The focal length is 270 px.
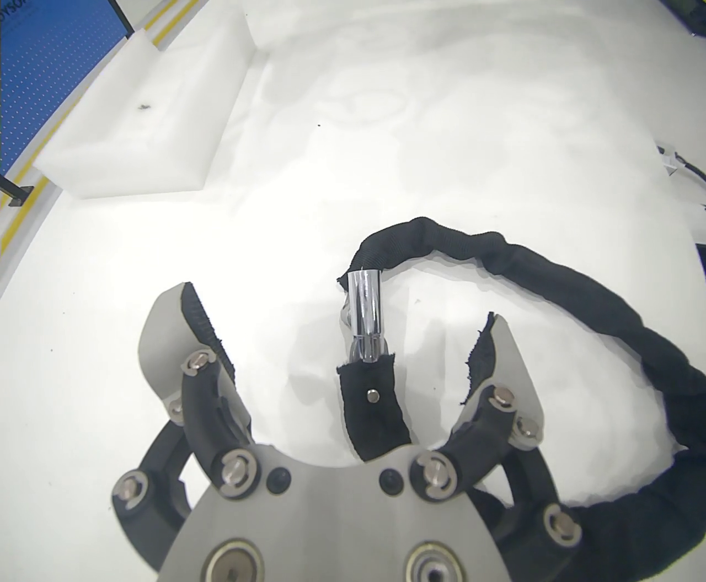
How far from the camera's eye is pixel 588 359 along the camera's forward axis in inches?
5.74

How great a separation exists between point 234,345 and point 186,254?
0.315ft

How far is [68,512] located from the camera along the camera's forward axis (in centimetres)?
14.7

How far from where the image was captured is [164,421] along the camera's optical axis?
0.539 ft

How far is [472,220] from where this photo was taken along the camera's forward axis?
19.3 centimetres

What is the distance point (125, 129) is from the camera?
0.911ft

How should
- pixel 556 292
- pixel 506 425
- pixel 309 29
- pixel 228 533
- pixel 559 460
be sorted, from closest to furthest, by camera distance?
1. pixel 228 533
2. pixel 506 425
3. pixel 559 460
4. pixel 556 292
5. pixel 309 29

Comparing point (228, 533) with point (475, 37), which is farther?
point (475, 37)

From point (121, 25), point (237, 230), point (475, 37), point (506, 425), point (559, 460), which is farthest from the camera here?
point (121, 25)

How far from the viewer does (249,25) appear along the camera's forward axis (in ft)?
1.21

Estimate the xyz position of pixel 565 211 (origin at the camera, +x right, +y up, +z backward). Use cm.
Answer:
(16.8, 6.2, -18.5)

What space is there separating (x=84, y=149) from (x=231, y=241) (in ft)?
0.54

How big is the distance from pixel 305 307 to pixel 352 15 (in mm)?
430

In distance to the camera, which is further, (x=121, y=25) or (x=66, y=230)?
(x=121, y=25)

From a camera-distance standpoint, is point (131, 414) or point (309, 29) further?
point (309, 29)

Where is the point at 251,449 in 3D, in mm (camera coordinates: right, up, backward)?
(-21, -38, -64)

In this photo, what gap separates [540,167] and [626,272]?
0.10 meters

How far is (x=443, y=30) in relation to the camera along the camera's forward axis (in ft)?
0.97

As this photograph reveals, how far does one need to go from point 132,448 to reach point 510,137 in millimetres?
372

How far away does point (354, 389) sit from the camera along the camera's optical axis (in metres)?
0.14

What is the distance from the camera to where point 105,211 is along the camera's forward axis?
255mm

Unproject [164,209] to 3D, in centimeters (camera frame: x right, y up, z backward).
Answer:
(-16.4, 8.1, -24.3)

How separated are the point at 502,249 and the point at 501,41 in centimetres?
29.9
